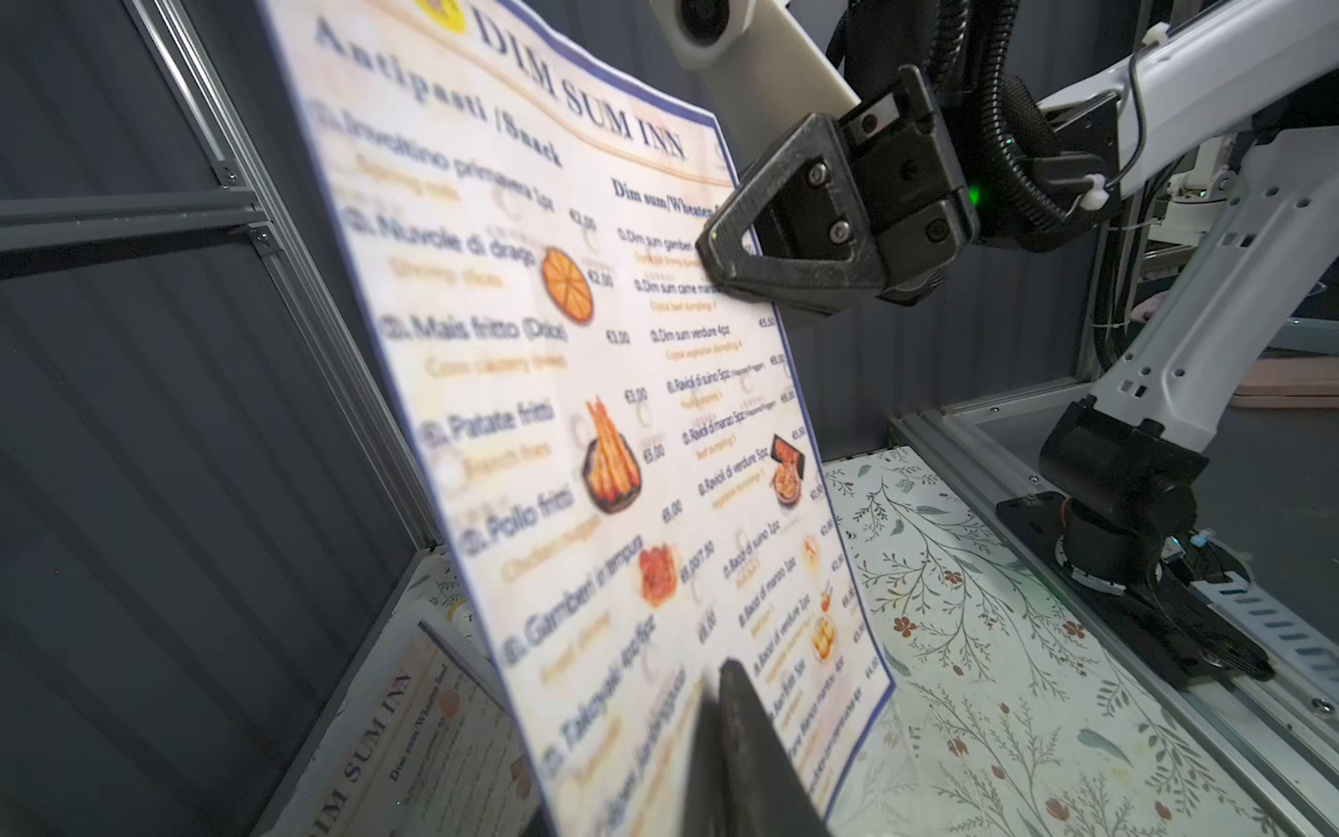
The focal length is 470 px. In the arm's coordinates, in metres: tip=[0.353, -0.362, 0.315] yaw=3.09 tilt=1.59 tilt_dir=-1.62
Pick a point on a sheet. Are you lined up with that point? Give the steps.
Sheet: at (602, 413)
Where the gripper would land, going straight down: (669, 682)
Error right in the image ≈ -0.002 m
Error up in the image ≈ 0.019 m
Image right, in the arm's axes = (cos(yaw), sin(yaw)) = (cos(3.09), sin(3.09)) = (-0.999, 0.052)
Image up, in the arm's axes = (-sin(yaw), cos(yaw)) = (-0.052, -0.999)
Move = error right × image right + error up × image up = -0.002 × (-0.999, 0.052) + 0.019 × (-0.052, -0.999) = (0.001, -0.019) m
New position = tip + move = (0.353, -0.362) + (0.001, -0.019) = (0.354, -0.381) m
Distance to move = √(0.001² + (-0.019)²) = 0.019 m
Lined up (within 0.02 m)? 0.019 < 0.02, so yes
